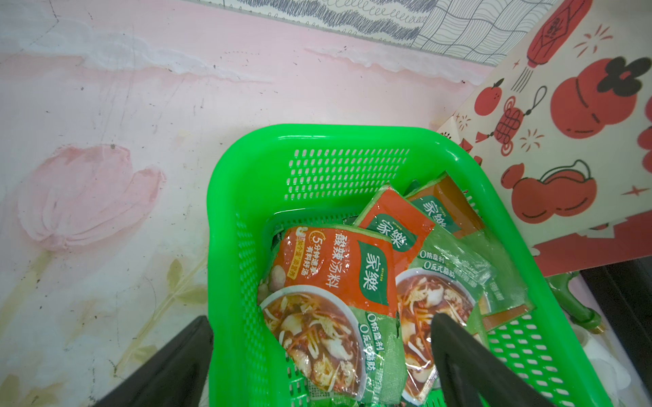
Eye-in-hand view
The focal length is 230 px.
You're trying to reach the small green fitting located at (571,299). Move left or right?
right
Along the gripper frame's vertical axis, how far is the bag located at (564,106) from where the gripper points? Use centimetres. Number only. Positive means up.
6.6
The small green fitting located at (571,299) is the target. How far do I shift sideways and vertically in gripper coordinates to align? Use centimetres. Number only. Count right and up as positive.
(32.9, -15.9)
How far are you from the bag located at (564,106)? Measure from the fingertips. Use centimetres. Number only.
26.2
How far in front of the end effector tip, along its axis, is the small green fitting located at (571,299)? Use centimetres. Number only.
14.9
